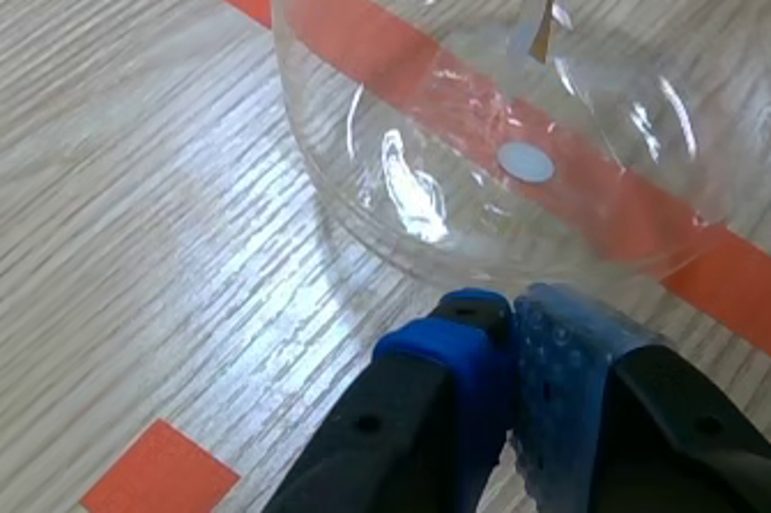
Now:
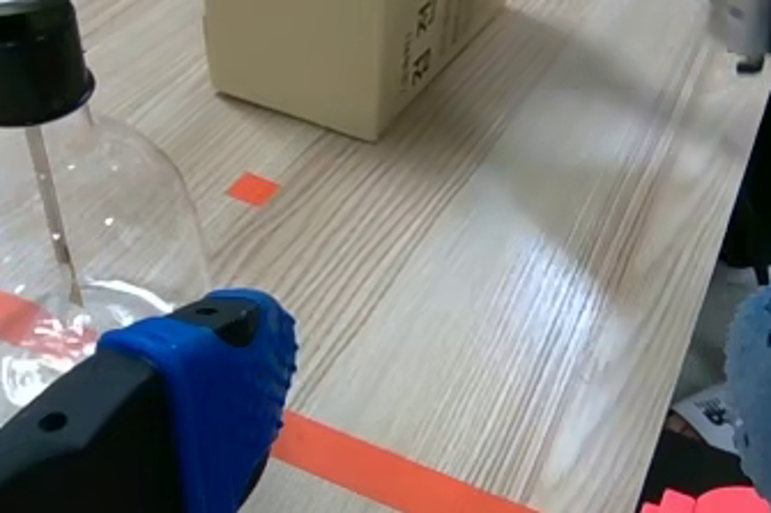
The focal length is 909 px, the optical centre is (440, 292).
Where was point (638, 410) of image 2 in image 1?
out of view
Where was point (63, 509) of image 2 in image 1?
on the gripper
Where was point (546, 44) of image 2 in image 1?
out of view
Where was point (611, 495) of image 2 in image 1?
out of view
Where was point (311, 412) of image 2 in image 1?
out of view
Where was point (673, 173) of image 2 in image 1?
out of view
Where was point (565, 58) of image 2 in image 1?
out of view
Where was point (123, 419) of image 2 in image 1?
on the gripper
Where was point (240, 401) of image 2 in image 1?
on the gripper
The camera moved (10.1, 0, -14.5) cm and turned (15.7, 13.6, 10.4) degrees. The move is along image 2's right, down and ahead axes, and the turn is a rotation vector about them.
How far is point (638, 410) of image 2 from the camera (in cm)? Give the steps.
Same point in image 1: out of view, so can't triangulate
Depth ≈ 33.7 cm
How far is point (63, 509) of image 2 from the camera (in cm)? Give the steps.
Same point in image 1: it moves with the camera, so can't triangulate
Depth ≈ 8.5 cm
